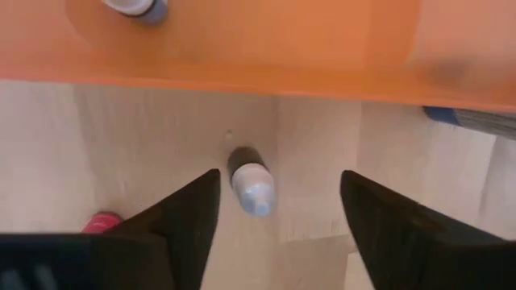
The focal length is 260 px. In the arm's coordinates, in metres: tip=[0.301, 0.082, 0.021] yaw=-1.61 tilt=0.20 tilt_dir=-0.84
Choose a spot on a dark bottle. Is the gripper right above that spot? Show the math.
Dark bottle: pixel (247, 181)
Spot straight below the gripper: (268, 166)
Error right in the image ≈ -0.015 m
Error up in the image ≈ 0.005 m, ignoring height (the point only appears below the landing spot because of the viewpoint)
Image right, in the arm's axes = (cos(yaw), sin(yaw)) = (cos(-1.61), sin(-1.61)) = (-0.039, -0.999)
Image up, in the arm's axes = (-sin(yaw), cos(yaw)) = (0.999, -0.039)
Move = error right × image right + error up × image up = -0.015 × (-0.039, -0.999) + 0.005 × (0.999, -0.039) = (0.006, 0.015) m
Target = tip + move = (0.301, 0.082) + (0.006, 0.015) = (0.307, 0.097) m
Distance to move = √(0.006² + 0.015²) = 0.016 m
Lined up (within 0.02 m)? 0.016 < 0.02, so yes
